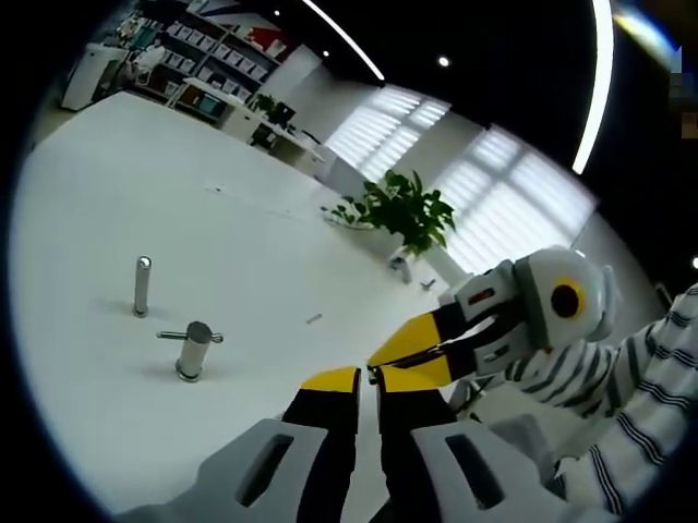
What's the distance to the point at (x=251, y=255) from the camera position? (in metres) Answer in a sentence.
The point at (x=251, y=255) sits 0.339 metres from the camera.

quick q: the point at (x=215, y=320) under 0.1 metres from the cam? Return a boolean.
False

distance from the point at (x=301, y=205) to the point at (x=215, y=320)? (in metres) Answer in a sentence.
The distance from the point at (x=301, y=205) to the point at (x=215, y=320) is 0.569 metres.

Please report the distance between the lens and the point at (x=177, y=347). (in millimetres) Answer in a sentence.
The point at (x=177, y=347) lies at roughly 149 millimetres from the camera.

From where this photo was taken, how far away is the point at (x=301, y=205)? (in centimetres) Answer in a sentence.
The point at (x=301, y=205) is at a depth of 71.1 centimetres.

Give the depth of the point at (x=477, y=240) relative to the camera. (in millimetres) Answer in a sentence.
The camera is separated from the point at (x=477, y=240) by 2244 millimetres.

